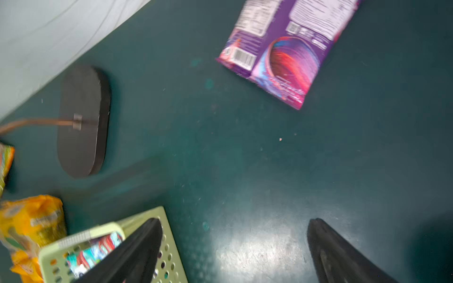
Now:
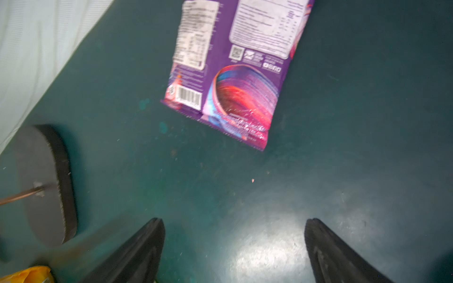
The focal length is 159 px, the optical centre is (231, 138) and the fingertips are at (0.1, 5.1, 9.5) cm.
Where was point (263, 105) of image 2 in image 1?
[305, 73]
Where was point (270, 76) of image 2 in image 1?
[316, 51]
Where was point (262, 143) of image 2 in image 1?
[297, 105]
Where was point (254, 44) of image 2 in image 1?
[308, 24]
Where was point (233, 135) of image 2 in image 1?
[274, 95]
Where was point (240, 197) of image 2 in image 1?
[265, 153]
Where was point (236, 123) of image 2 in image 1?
[280, 85]
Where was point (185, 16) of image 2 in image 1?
out of view
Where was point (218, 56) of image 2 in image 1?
[277, 27]
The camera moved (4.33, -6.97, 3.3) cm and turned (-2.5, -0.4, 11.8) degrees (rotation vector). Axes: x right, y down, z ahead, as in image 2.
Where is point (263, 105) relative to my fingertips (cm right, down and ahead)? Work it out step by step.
Match in image 1: (305, 73)
Lens distortion: small
Corrected for the turn = (305, 73) rotated by (2.5, 0.4, -11.8) degrees = (292, 50)
Disparity in y = 50 - 105 = -55 px
Pixels from centre = 50 - 138 = -88 px
Depth = (focal length * move down - pixels from centre * move ahead) / disparity = (159 * (-6.97) - (-88) * 3.3) / (-55) = (-1108.23 - (-290.4)) / (-55) = -817.83 / (-55) = 14.9 cm
Right of the camera: about 3.0 cm
Down from the camera: about -2.8 cm
Offset = (right, down, depth) - fingertips = (3.0, -2.8, 14.9) - (0.1, 5.1, 9.5) = (2.9, -7.9, 5.4) cm
Is that point where the fingertips would close? no
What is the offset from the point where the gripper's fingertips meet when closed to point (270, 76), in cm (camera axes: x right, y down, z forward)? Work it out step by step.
Match in image 1: (316, 51)
Lens distortion: small
Corrected for the turn = (316, 51) rotated by (2.5, 0.4, -11.8) degrees = (299, 25)
Disparity in y = 25 - 76 = -51 px
Pixels from centre = 25 - 138 = -113 px
Depth = (focal length * move down - pixels from centre * move ahead) / disparity = (159 * (-6.97) - (-113) * 3.3) / (-51) = (-1108.23 - (-372.9)) / (-51) = -735.33 / (-51) = 14.4 cm
Right of the camera: about 3.6 cm
Down from the camera: about -5.2 cm
Offset = (right, down, depth) - fingertips = (3.6, -5.2, 14.4) - (0.1, 5.1, 9.5) = (3.5, -10.3, 4.9) cm
Is that point where the fingertips would close? no
